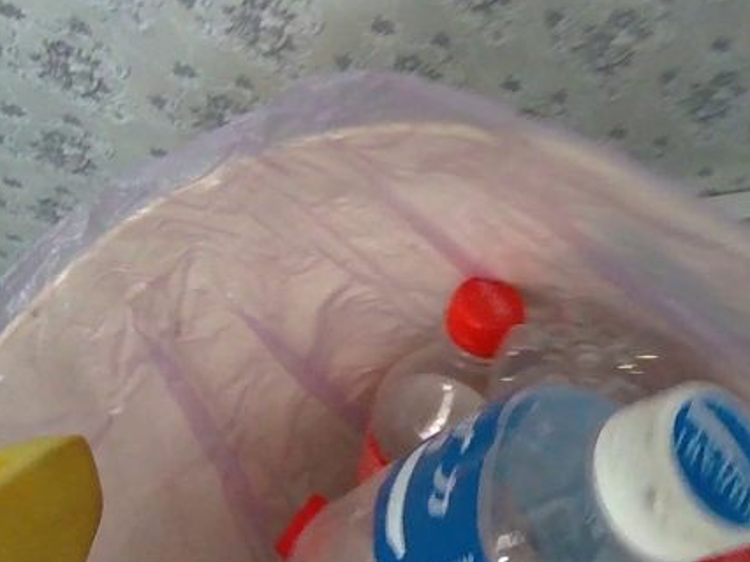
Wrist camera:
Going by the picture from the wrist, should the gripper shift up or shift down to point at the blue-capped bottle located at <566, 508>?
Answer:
down
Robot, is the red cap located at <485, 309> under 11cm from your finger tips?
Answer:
No.
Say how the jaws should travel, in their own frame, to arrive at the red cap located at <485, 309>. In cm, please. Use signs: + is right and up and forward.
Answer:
[2.0, -7.4, 14.8]
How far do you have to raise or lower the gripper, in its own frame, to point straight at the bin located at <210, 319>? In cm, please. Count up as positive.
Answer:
-7.7
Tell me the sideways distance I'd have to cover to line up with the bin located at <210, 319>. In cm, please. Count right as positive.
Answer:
-8.3
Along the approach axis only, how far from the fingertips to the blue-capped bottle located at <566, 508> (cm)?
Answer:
3.7
